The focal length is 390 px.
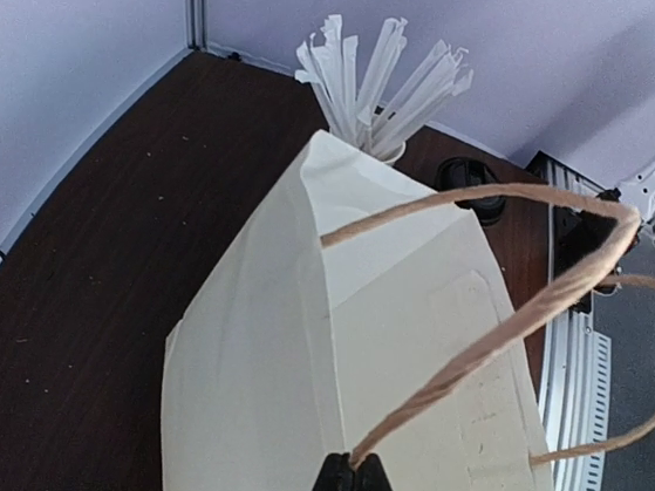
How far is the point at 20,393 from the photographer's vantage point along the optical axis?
1.066 ft

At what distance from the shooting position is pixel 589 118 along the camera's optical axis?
0.565 m

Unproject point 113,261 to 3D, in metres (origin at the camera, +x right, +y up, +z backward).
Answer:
(-0.258, -0.017, -0.427)

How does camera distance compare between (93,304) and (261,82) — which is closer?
(93,304)

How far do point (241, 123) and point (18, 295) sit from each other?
1.307 ft

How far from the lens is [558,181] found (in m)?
0.639

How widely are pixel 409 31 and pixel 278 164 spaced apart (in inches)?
12.32

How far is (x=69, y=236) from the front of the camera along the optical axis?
434mm

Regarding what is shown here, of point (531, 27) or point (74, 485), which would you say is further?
point (531, 27)

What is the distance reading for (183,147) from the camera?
53.5cm

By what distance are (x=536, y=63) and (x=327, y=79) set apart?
1.324 feet

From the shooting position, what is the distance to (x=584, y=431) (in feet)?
1.293

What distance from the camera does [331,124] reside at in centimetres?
40.4

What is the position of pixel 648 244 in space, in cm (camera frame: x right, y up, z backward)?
(63.5, 1.2, -60.4)

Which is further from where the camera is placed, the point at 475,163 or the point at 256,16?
the point at 256,16

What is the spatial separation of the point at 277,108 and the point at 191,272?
311 mm

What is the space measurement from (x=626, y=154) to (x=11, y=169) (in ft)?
3.279

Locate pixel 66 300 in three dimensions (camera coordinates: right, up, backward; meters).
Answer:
(-0.307, -0.060, -0.391)

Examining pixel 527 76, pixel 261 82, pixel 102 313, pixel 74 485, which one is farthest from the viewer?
pixel 261 82

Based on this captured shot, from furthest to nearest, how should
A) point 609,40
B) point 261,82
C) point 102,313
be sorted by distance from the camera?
point 261,82
point 609,40
point 102,313

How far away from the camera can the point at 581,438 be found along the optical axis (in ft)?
1.275

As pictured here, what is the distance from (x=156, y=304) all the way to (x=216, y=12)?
565 mm

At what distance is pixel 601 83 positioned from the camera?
50.5 centimetres
